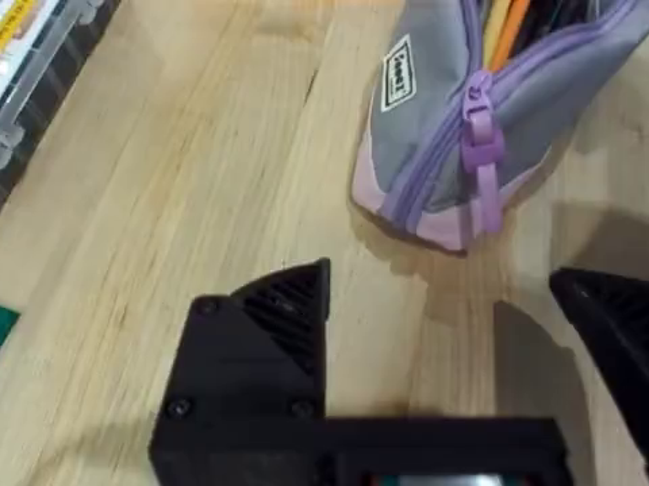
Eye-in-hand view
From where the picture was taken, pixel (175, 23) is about 32.4cm away.
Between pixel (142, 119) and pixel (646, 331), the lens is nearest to pixel (646, 331).
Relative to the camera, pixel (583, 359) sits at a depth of 24.8cm.
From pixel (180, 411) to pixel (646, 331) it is 15.6cm.
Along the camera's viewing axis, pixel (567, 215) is 28.3cm out.
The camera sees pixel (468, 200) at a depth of 24.0cm.
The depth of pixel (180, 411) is 12.6cm.
